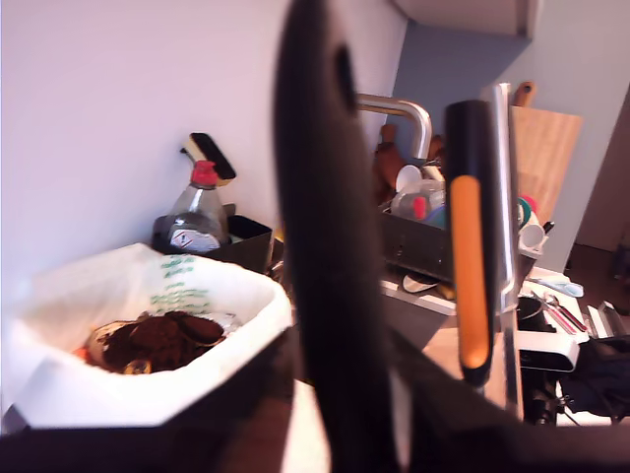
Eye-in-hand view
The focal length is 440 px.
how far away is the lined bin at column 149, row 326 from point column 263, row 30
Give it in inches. 20.6 inches
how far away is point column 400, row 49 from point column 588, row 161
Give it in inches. 29.4 inches
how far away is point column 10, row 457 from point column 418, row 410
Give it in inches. 2.8 inches
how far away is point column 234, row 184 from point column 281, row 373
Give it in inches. 26.4 inches
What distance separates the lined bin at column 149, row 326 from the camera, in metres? 0.436 metres
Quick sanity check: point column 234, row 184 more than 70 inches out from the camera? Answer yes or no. no
